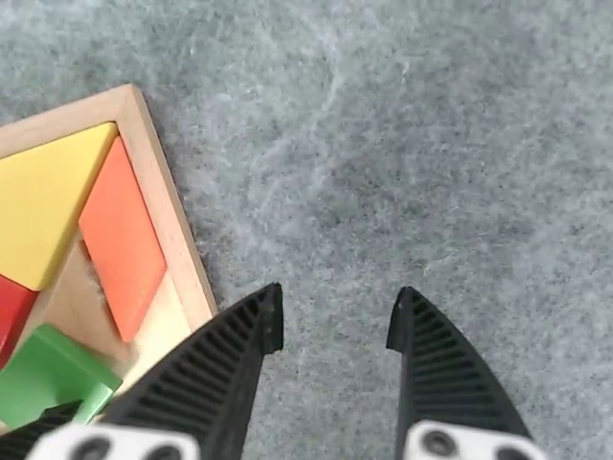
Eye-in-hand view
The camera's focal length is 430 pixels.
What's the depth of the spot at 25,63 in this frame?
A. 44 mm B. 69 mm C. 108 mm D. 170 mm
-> D
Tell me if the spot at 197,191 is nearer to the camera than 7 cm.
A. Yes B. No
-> B
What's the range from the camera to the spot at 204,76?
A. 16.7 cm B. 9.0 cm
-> A
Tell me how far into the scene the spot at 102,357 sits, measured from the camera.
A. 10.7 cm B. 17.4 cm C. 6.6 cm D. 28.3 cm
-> B
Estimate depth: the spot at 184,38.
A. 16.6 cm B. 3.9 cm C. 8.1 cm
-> A
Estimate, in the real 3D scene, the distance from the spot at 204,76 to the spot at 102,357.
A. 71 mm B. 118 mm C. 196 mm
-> B
